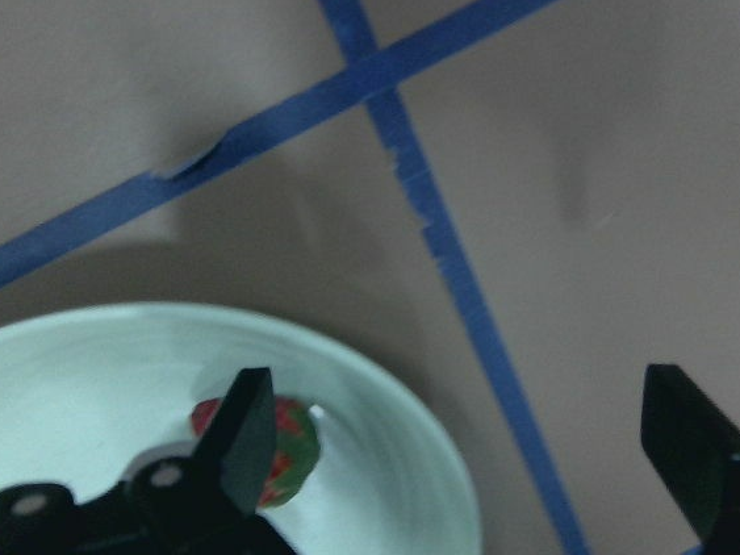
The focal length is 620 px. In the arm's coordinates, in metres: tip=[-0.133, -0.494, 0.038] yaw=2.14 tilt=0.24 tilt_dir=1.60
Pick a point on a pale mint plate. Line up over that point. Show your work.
Pale mint plate: at (88, 387)
Spot straight below the gripper: (426, 321)
Error right in the image ≈ -0.097 m
Error up in the image ≈ -0.003 m
Image right, in the arm's axes = (cos(yaw), sin(yaw)) = (cos(2.14), sin(2.14)) = (-0.539, 0.842)
Image up, in the arm's axes = (-sin(yaw), cos(yaw)) = (-0.842, -0.539)
Move = error right × image right + error up × image up = -0.097 × (-0.539, 0.842) + (-0.003) × (-0.842, -0.539) = (0.055, -0.080) m
Goal = tip + move = (-0.133, -0.494) + (0.055, -0.080) = (-0.078, -0.574) m
Distance to move = √(0.055² + (-0.080)²) = 0.097 m
Already lined up (within 0.02 m)? 0.097 ≥ 0.02, so no
